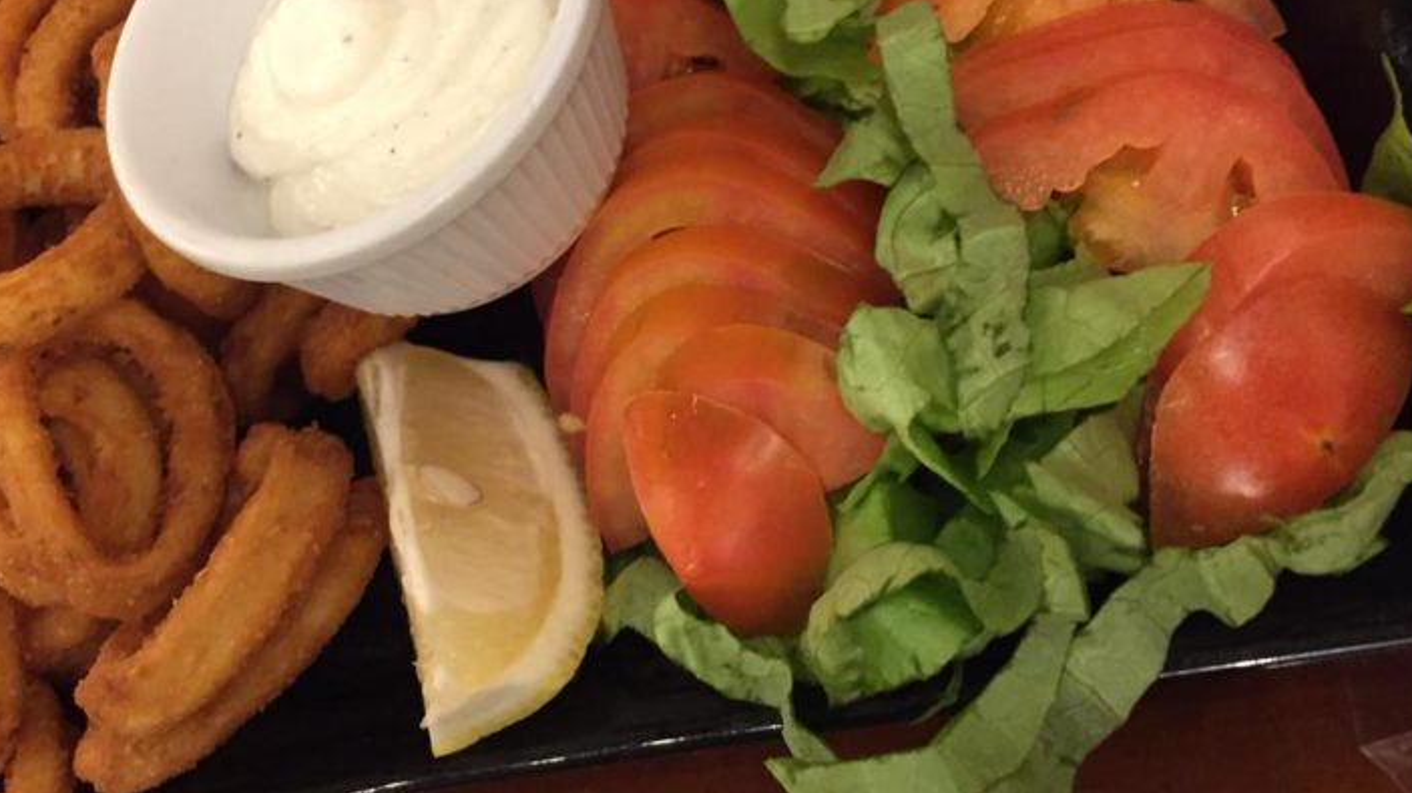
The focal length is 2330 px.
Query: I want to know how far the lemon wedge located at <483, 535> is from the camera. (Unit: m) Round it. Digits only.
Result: 0.39
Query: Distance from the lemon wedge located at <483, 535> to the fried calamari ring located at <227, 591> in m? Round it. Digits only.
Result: 0.04
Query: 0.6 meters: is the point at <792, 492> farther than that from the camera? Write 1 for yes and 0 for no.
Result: 0
